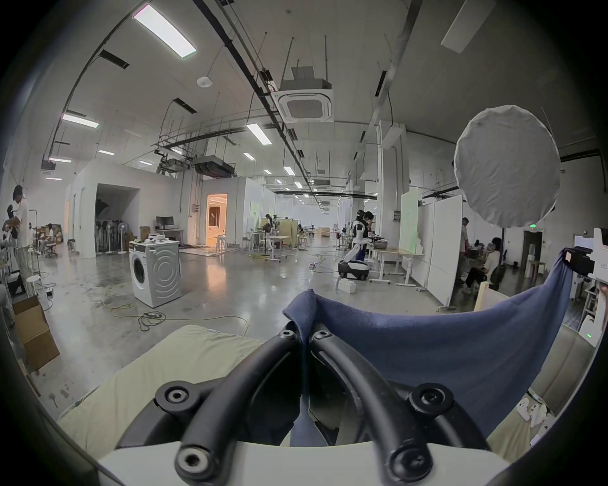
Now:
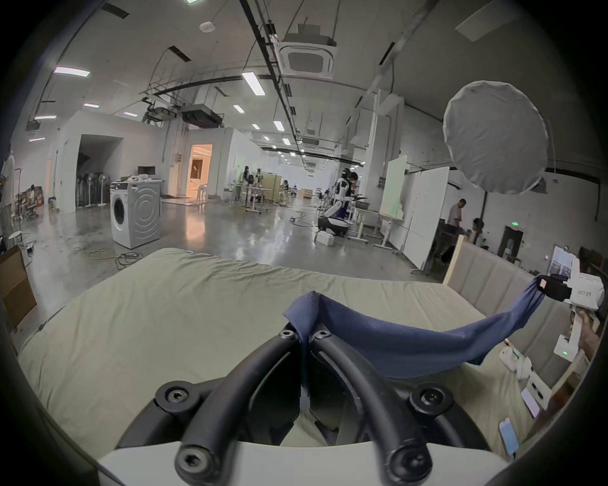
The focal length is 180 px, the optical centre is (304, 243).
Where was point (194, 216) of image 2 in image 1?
[215, 267]
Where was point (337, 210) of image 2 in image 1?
[356, 253]
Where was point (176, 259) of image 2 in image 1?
[201, 340]
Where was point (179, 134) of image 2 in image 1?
[193, 185]
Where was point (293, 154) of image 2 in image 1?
[306, 195]
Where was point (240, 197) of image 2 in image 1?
[258, 245]
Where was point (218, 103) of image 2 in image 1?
[228, 152]
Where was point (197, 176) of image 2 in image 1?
[215, 223]
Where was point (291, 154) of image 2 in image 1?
[305, 195]
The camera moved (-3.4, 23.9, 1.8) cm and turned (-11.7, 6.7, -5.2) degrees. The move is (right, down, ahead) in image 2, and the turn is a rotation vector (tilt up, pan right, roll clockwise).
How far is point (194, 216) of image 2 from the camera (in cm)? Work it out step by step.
Match in image 1: (215, 267)
Lens distortion: too large to triangulate
Estimated depth: about 373.5 cm
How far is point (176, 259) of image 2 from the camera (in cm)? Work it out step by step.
Match in image 1: (201, 340)
Lens distortion: too large to triangulate
Estimated depth: about 82.5 cm
